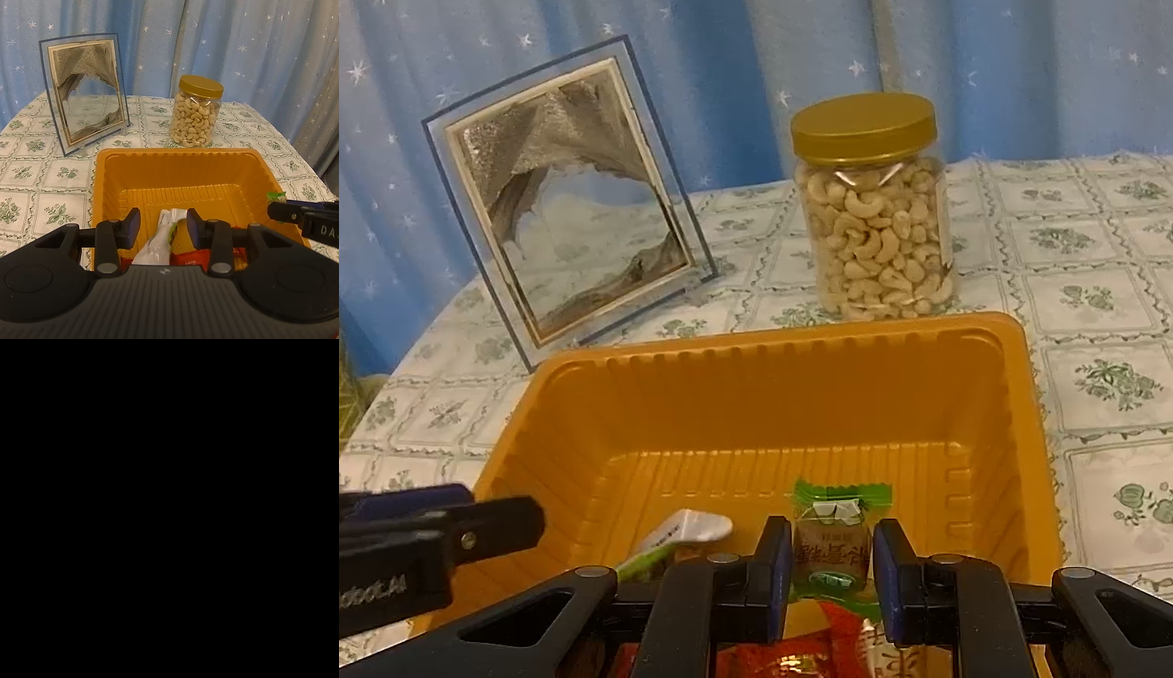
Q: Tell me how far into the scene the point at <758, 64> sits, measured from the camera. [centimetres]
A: approximately 63.7cm
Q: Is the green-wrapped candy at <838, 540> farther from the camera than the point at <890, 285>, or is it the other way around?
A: the point at <890, 285>
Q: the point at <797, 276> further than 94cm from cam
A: nope
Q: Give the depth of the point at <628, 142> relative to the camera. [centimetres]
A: approximately 44.4cm
